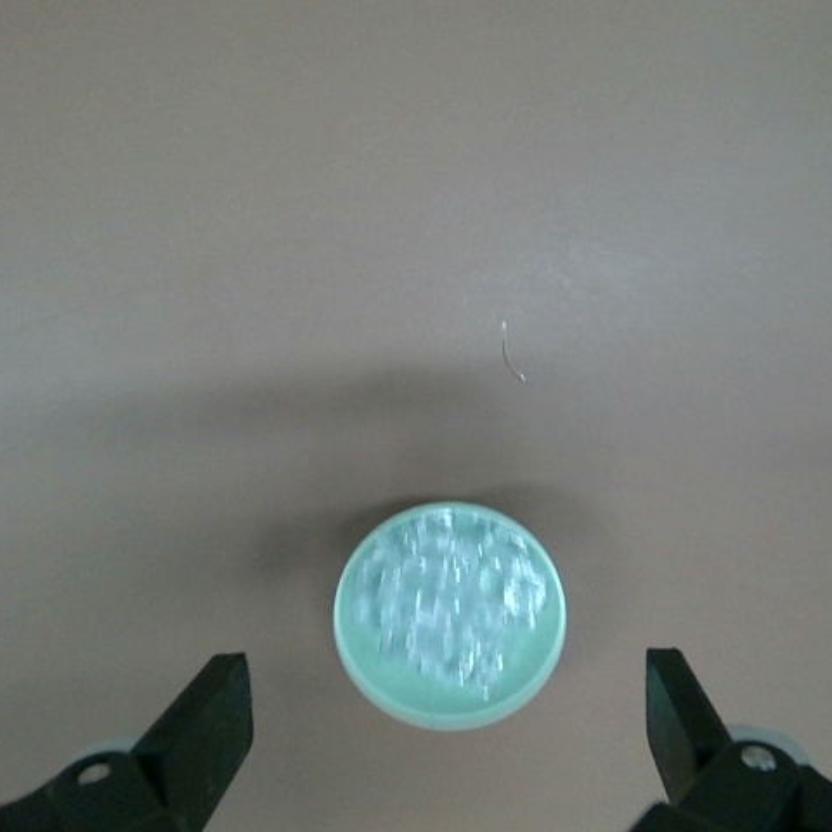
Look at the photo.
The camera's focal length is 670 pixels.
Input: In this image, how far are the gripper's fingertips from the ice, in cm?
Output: 23.8
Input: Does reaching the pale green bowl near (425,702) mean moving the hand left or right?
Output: left
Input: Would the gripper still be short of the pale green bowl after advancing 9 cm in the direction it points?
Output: yes
